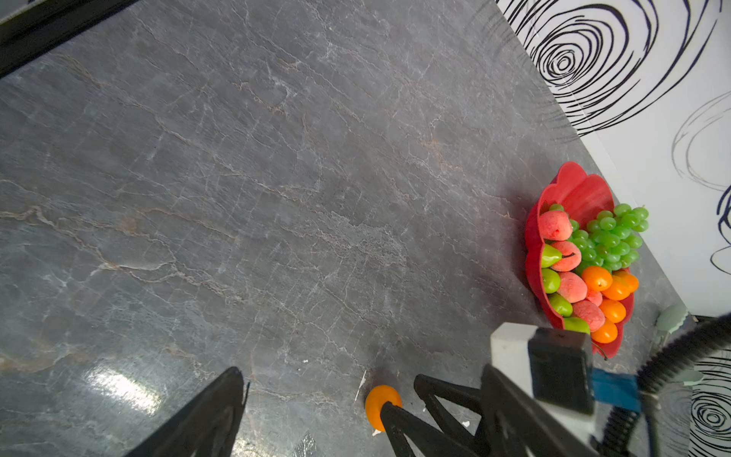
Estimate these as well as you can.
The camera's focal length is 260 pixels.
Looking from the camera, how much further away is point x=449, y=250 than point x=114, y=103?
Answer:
Approx. 12.6 cm.
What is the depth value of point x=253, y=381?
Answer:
Approx. 20.1 cm.
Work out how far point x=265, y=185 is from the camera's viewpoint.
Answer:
Approx. 22.2 cm.
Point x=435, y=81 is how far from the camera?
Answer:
Approx. 32.9 cm.
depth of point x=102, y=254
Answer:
Approx. 17.0 cm.
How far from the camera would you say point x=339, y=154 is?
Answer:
Approx. 25.7 cm.
